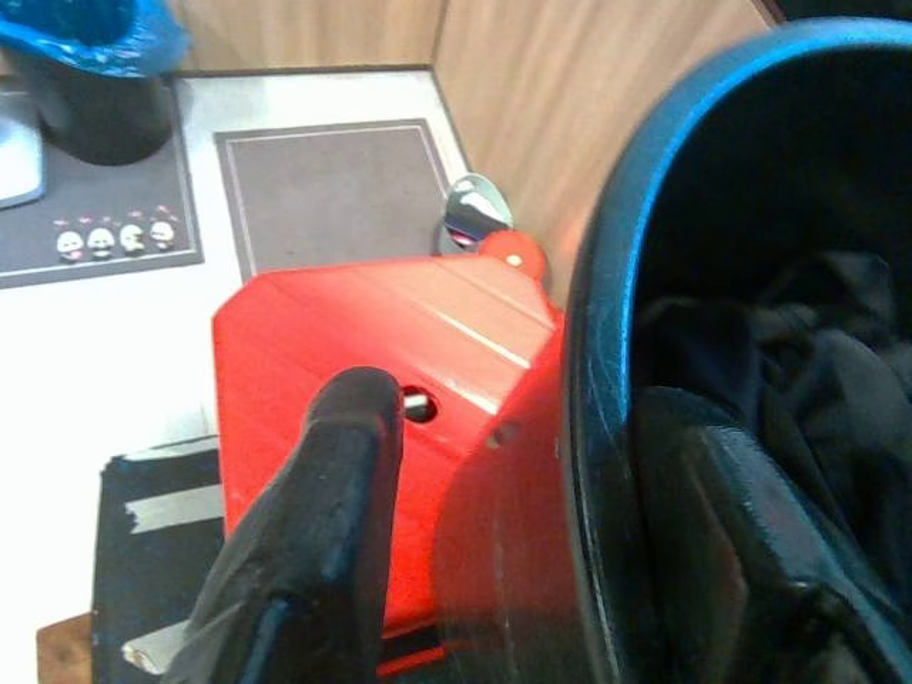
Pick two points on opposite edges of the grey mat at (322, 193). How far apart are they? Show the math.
Actual size ≈ 41.7 cm
Edges: (229, 207), (445, 176)
Size in pixels = sqrt((445 - 229)^2 + (207 - 176)^2) = 218 px
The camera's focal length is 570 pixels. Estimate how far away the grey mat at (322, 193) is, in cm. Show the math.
Distance = focal length * actual size / size in pixels = 570 * 41.7 / 218 = 109.0 cm
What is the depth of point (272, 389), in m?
0.420
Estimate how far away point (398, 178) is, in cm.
113.1
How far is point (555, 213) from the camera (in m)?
0.898
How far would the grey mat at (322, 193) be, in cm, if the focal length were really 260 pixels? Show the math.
Distance = focal length * actual size / size in pixels = 260 * 41.7 / 218 = 49.7 cm
